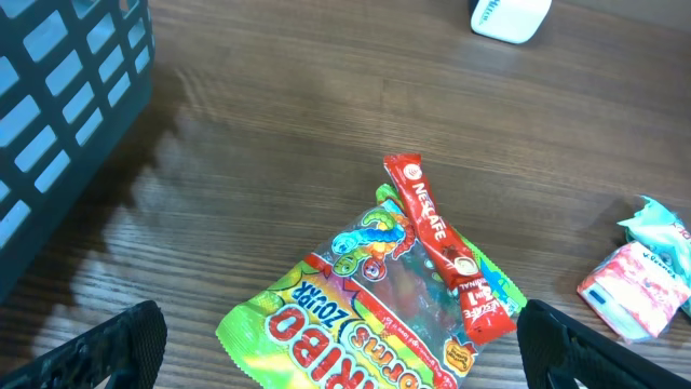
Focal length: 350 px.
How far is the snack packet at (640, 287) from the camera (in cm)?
28.7
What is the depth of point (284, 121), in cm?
32.4
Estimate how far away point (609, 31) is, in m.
0.547
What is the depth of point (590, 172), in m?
0.371
